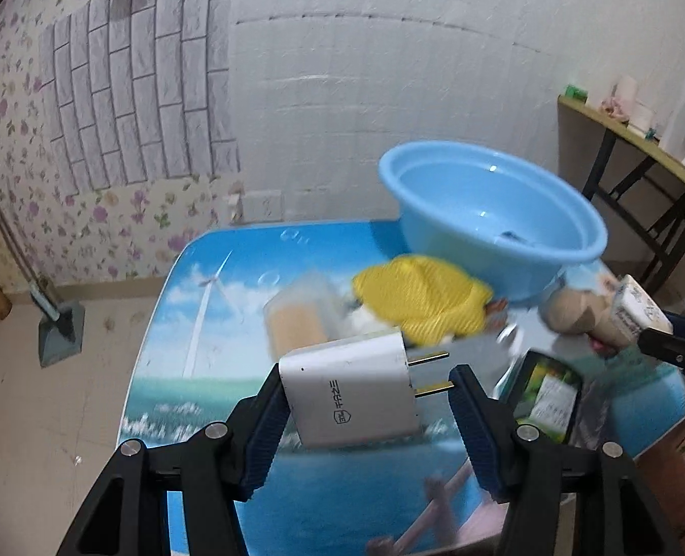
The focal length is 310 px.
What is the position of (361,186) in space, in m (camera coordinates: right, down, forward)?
(0.048, -0.251, 0.832)

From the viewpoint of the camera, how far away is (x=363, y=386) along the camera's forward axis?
0.323ft

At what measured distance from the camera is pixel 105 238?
839 millimetres

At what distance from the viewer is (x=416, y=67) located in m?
0.607

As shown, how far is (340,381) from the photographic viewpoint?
3.91 inches

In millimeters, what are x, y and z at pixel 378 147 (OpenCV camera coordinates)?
(87, -338, 754)

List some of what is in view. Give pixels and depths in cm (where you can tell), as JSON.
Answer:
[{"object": "white charger", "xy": [350, 388], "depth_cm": 9.9}, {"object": "blue basin", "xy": [490, 224]}]

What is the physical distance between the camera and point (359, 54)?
1.915 ft

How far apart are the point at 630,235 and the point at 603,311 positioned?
4.562 ft

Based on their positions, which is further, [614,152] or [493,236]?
[614,152]

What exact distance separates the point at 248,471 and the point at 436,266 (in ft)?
0.612

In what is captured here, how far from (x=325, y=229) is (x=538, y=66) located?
0.766 meters

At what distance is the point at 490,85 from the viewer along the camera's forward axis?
62.8cm

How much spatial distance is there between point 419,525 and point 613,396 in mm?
218

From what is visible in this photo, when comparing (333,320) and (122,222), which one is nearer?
(333,320)

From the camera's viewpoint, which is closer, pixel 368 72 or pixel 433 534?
pixel 433 534

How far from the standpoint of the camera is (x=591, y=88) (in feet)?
1.904

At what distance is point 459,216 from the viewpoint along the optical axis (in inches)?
15.44
